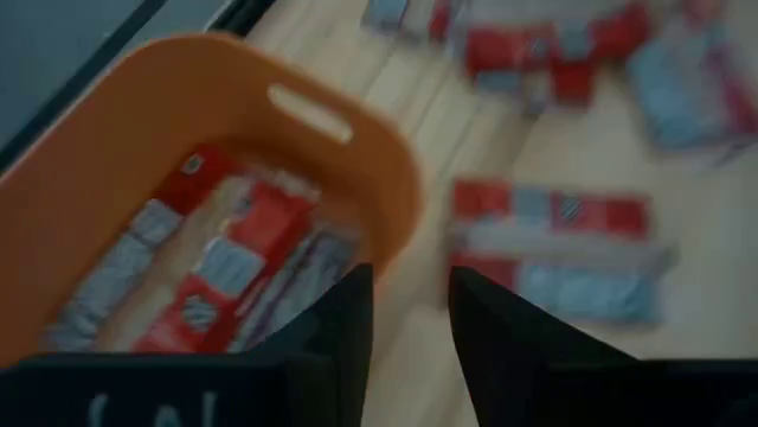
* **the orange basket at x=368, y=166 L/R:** Left.
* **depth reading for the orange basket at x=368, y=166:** 24 cm.
